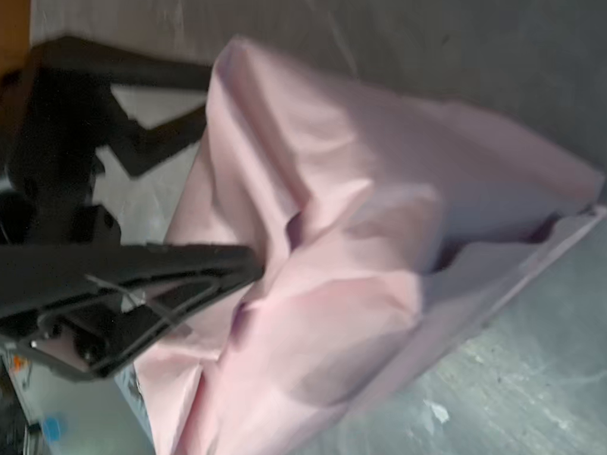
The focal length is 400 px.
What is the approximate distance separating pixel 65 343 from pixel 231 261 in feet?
0.206

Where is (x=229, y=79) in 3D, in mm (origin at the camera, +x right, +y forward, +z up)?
(-23, 120, 41)

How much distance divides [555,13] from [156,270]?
0.185 metres

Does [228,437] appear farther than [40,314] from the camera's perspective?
Yes

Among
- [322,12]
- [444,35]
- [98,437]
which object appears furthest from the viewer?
[98,437]

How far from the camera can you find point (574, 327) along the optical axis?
199mm

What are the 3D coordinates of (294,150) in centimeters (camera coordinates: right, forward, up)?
(-0.4, 10.6, 1.8)

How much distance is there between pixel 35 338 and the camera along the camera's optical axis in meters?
0.102

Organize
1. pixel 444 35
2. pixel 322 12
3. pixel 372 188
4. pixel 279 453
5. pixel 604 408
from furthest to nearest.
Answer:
pixel 322 12, pixel 444 35, pixel 604 408, pixel 279 453, pixel 372 188

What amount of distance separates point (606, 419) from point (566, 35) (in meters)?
0.145

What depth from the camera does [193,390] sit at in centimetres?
13.3

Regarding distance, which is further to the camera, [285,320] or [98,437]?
[98,437]

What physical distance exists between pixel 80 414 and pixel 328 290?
0.623m

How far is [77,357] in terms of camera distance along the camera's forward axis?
0.120m

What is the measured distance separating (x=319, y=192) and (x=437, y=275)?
0.099 ft

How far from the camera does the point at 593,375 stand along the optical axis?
0.645 feet

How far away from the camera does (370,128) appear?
10.4 centimetres

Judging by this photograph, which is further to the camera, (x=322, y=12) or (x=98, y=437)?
(x=98, y=437)

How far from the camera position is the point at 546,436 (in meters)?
0.207

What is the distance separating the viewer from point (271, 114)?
11.2cm

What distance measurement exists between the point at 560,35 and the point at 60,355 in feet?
0.723

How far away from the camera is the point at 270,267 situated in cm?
11.4

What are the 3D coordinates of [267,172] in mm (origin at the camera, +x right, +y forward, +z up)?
(-10, 107, 13)
